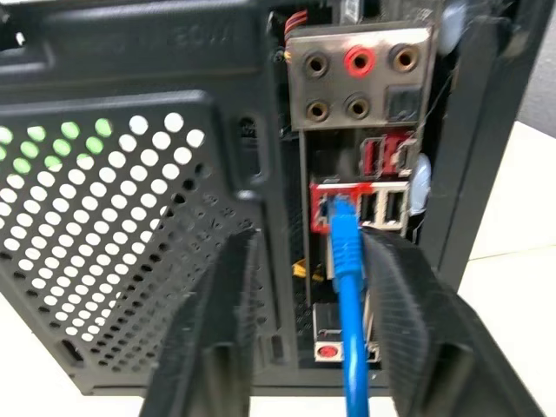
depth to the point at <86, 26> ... 3.5in
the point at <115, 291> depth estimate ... 5.8in
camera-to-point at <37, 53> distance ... 3.7in
